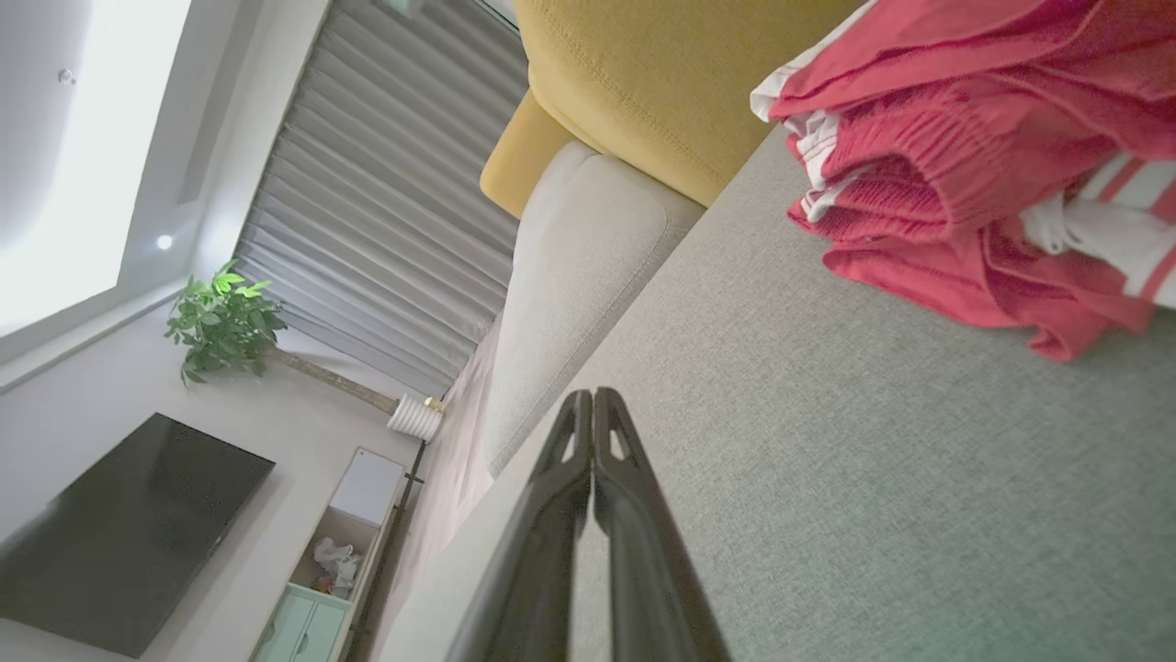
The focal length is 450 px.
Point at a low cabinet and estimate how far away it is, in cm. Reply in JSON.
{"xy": [340, 552], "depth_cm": 256.0}
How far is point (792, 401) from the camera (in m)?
0.212
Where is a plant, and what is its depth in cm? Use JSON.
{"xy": [221, 323], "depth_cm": 307.5}
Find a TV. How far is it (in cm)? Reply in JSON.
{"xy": [120, 533], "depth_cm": 207.9}
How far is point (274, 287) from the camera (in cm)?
384.4
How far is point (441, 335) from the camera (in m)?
4.227
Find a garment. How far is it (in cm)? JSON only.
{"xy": [974, 175], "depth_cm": 11.6}
